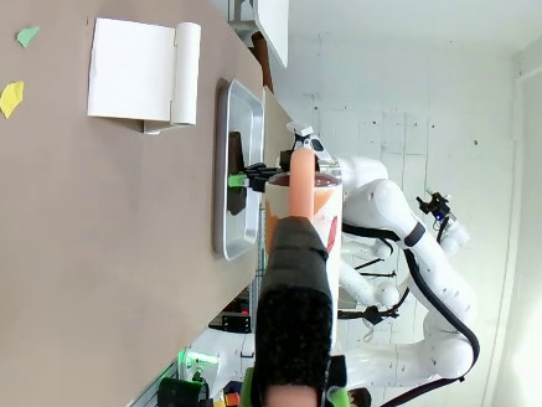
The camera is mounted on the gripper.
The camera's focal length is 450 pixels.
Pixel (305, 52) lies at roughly 401.3 cm from the camera.
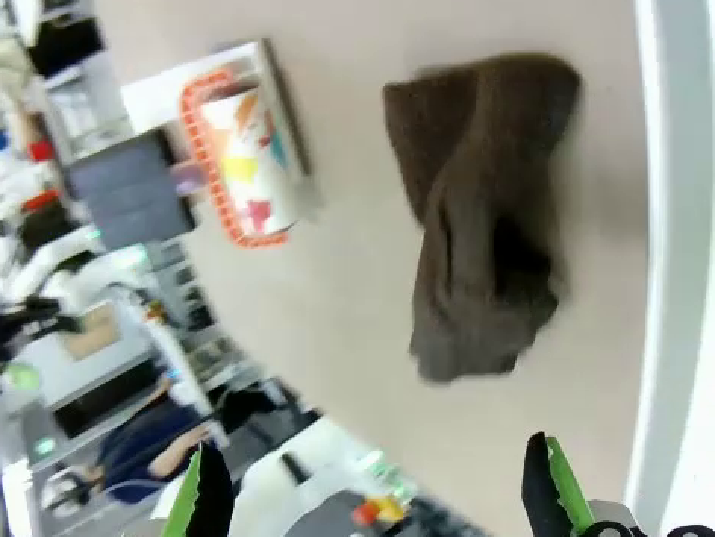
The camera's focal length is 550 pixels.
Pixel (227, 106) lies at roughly 35.1 cm from the camera.
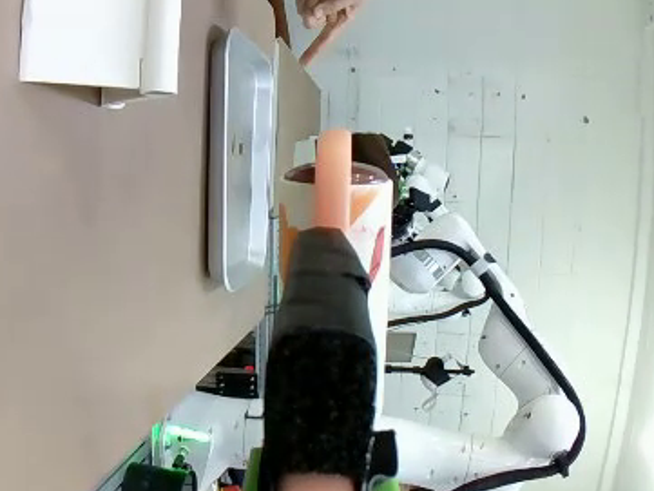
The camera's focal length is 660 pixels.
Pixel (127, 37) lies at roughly 42.7 cm from the camera.
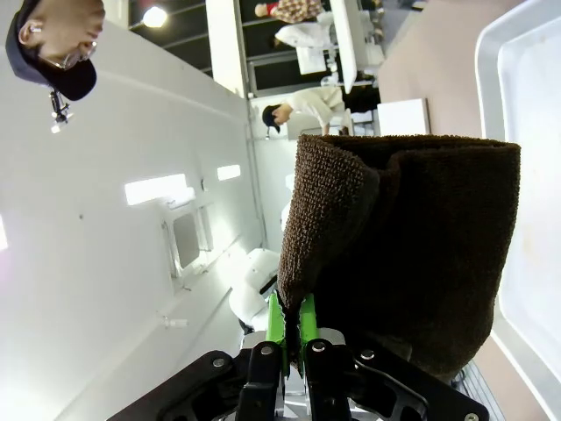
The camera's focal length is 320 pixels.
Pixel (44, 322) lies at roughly 143.6 cm from the camera.
